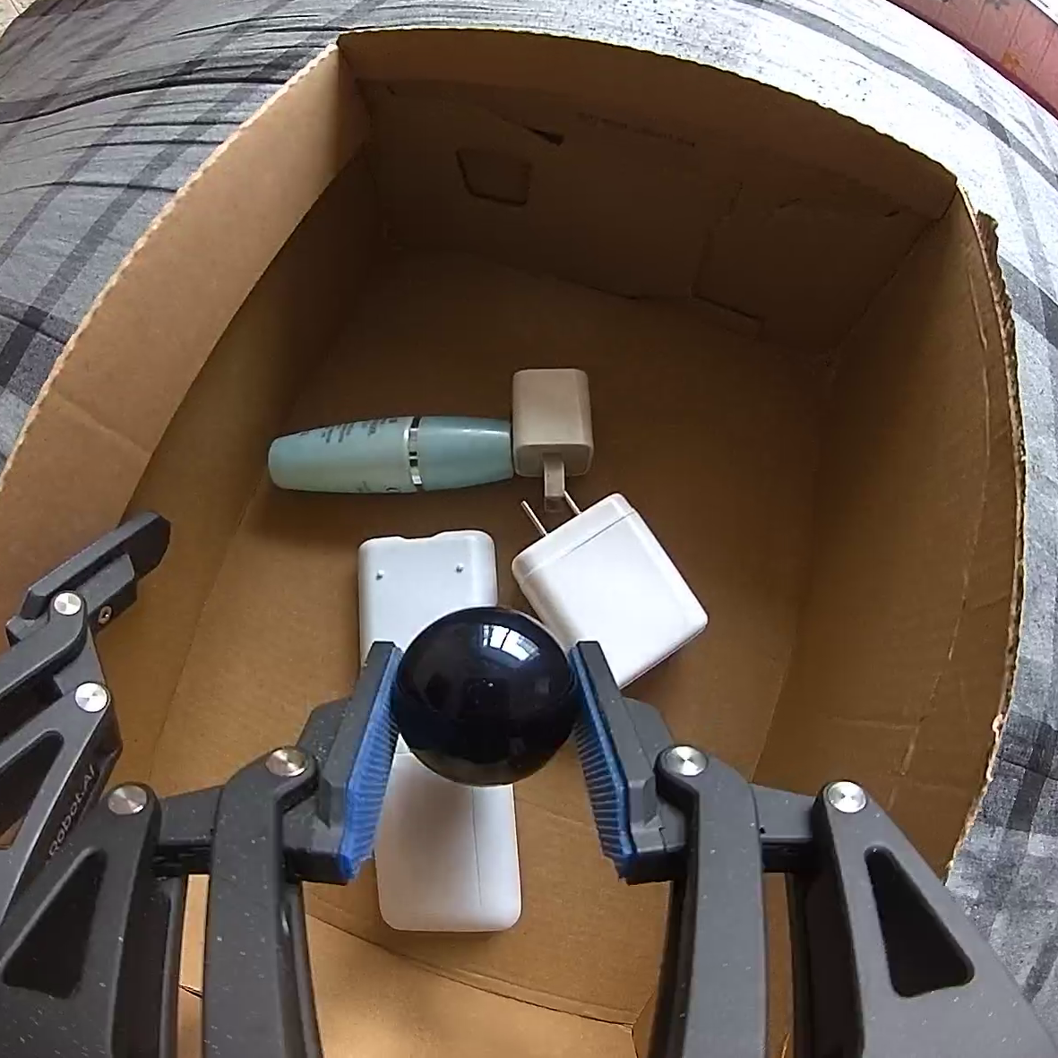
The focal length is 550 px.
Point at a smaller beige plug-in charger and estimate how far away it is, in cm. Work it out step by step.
Location: (549, 400)
Endpoints: (553, 368), (553, 510)
Span in pixels = 510 − 368 = 142 px
Physical span ≈ 4.8 cm
Depth = focal length × physical span / span in pixels = 550 × 4.8 / 142 = 18.6 cm
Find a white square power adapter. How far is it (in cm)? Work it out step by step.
Location: (598, 579)
Endpoints: (561, 525), (657, 663)
Span in pixels = √((657 − 561)² + (663 − 525)²) = 168 px
Physical span ≈ 5.0 cm
Depth = focal length × physical span / span in pixels = 550 × 5.0 / 168 = 16.4 cm
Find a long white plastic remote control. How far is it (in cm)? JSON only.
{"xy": [444, 854], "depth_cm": 14.5}
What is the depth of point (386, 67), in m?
0.145
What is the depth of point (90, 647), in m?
0.099
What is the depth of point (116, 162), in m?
0.286
